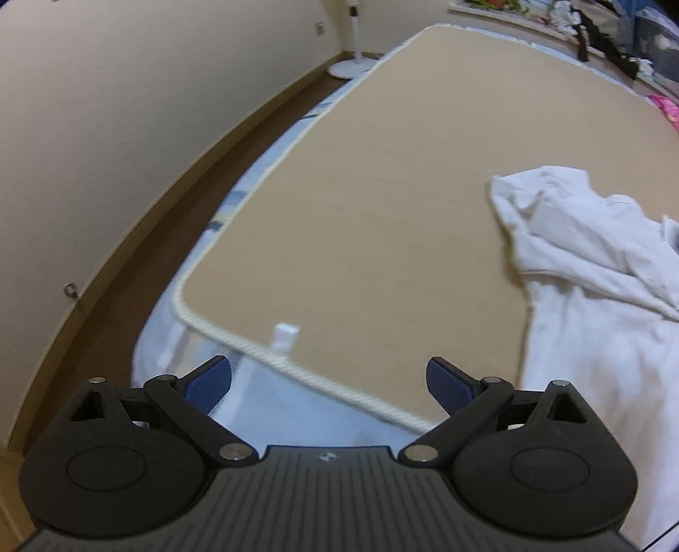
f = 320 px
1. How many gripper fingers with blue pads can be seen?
Two gripper fingers with blue pads can be seen.
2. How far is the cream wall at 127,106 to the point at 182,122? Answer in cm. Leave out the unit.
26.5
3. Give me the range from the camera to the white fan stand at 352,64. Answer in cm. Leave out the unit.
162.8
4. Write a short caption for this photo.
A robot gripper reaches toward a tan mat with a white garment lying on it.
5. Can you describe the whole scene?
A large tan surface with a pale corded edge lies over light blue, patterned fabric beside a plain pale wall, with a strip of dark brown floor between them. White cloth is bunched and spread out on the right, and assorted items are piled up in the top right corner. A black gripper fills the bottom of the view.
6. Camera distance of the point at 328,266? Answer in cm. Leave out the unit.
32.9
